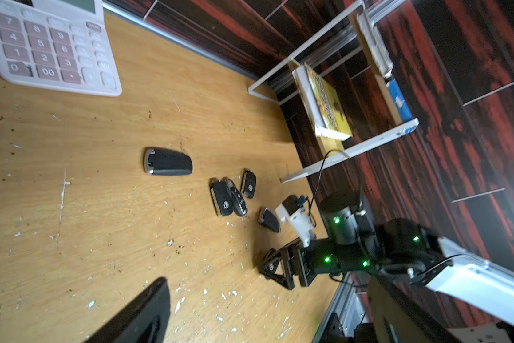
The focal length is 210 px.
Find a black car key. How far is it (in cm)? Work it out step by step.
Pixel: (248, 183)
Opposite edges: (246, 196), (251, 171)
Size in the image = √((251 − 246)² + (196 − 171)²) = 25 px
True size ≈ 6.1 cm
Distance = focal length × true size / size in the image = 210 × 6.1 / 25 = 51.2 cm
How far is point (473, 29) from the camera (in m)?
0.556
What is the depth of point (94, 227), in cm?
24.9
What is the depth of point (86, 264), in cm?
23.2
